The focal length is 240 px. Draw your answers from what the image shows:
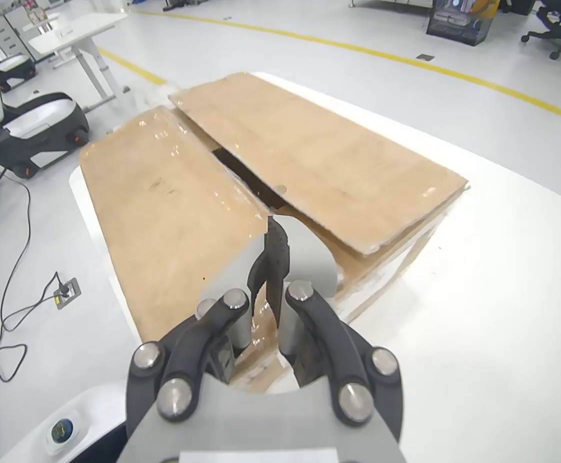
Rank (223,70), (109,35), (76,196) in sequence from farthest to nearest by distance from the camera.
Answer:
1. (109,35)
2. (223,70)
3. (76,196)

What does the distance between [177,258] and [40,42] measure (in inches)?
90.70

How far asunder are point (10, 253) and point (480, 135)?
275.0cm

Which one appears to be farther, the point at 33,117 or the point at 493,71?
the point at 493,71

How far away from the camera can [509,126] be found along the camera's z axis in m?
1.344

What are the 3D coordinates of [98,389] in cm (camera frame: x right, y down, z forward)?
(-43.8, 37.9, 52.4)

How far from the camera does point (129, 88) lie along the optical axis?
7.130 ft

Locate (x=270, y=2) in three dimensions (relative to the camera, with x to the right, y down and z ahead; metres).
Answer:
(-0.149, -3.205, 3.241)

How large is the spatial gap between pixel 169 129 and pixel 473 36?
285.5 centimetres

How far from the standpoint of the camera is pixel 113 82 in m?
1.538

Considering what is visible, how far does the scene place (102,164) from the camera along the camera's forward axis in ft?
0.795

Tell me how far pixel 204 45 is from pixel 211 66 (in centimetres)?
61.9

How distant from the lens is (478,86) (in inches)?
62.77

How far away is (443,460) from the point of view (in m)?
0.202

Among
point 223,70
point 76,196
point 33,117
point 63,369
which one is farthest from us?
point 223,70

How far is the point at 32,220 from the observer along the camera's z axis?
133.4 cm

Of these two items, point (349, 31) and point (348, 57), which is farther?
point (349, 31)

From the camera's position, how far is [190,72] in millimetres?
2194

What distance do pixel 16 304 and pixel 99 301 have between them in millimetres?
477

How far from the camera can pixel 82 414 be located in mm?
473

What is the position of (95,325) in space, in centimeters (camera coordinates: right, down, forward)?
(-77.9, 39.6, 94.1)

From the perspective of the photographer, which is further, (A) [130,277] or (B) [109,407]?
(B) [109,407]

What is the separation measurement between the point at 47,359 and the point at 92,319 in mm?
225
